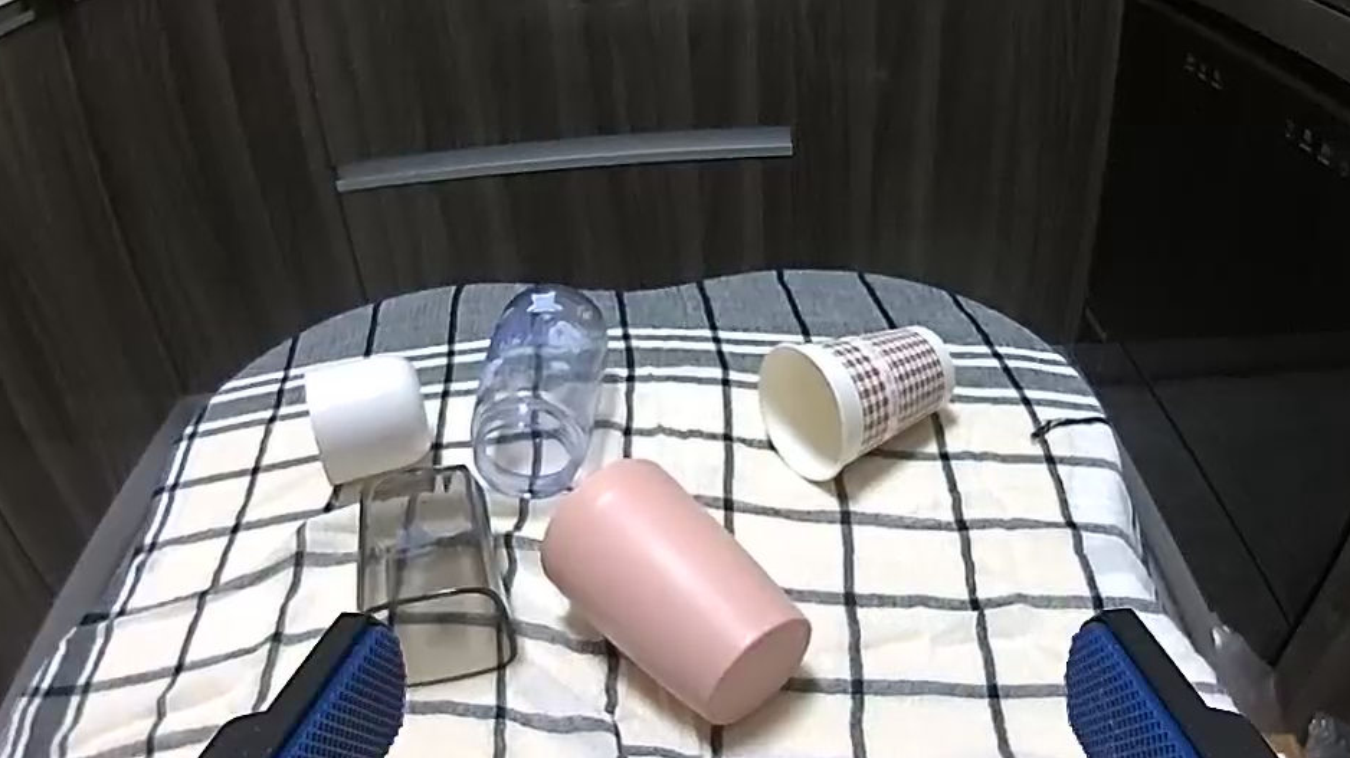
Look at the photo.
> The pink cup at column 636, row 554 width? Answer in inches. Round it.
3
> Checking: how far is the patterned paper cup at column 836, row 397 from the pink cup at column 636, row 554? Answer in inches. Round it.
5
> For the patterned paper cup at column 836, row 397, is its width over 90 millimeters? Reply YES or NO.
NO.
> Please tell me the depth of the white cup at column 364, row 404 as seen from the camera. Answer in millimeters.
459
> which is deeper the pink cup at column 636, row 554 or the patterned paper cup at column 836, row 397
patterned paper cup
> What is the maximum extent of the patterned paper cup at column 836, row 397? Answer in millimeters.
107
